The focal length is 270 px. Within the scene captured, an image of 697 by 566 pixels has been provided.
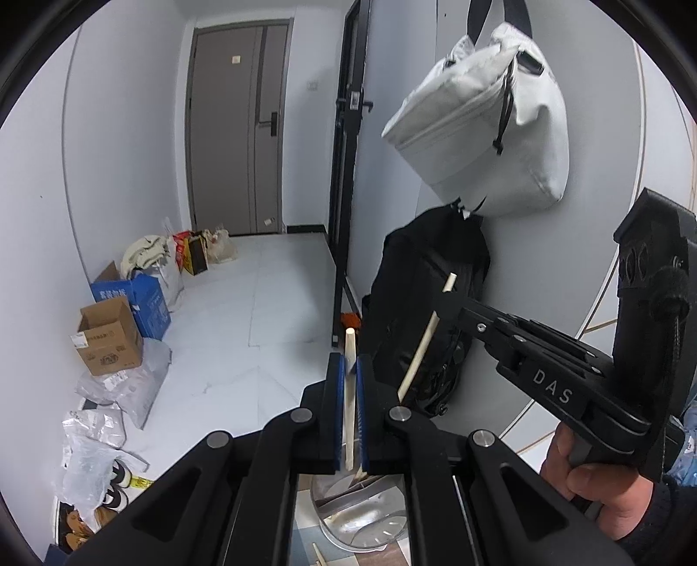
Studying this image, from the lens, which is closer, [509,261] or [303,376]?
[509,261]

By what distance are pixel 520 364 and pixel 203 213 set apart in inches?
100.69

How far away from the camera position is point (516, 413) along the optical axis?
1.161ft

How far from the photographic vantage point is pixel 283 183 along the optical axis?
212.0cm

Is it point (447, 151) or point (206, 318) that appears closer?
point (447, 151)

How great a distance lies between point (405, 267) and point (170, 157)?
86.04 inches

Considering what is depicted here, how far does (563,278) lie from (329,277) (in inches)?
60.30

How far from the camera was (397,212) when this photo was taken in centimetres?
83.5

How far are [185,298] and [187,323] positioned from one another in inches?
9.83

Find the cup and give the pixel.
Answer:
(370,529)

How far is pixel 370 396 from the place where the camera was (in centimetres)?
8.5

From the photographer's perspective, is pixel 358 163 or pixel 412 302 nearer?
pixel 412 302

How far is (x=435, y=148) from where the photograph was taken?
9.69 inches

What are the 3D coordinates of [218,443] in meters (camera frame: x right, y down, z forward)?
(-0.036, 0.040, 0.060)

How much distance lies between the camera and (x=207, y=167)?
1.881 meters

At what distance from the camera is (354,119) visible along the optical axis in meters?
0.680

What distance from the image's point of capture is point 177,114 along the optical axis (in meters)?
1.478

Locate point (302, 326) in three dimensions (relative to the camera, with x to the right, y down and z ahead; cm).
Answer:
(-22.4, 14.5, 130.5)
